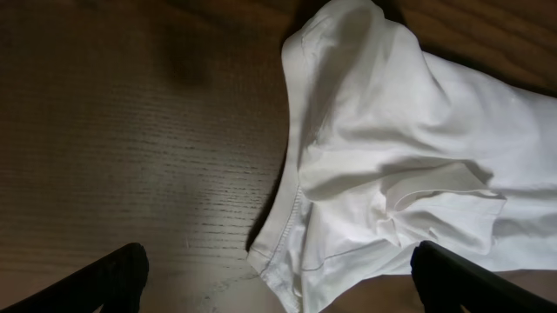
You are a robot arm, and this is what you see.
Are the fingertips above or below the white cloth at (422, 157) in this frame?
below
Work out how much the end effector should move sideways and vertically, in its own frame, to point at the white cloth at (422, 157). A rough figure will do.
right 4 inches, down 1 inch
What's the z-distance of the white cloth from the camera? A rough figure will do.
roughly 9 inches
